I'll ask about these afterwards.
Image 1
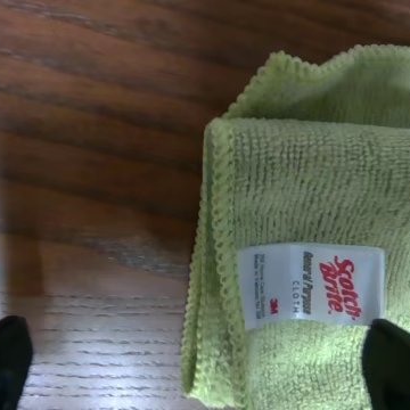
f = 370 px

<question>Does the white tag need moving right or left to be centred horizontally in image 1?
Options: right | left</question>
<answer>left</answer>
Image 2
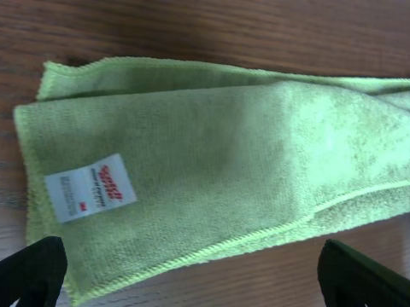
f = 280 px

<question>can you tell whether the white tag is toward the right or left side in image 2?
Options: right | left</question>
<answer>left</answer>
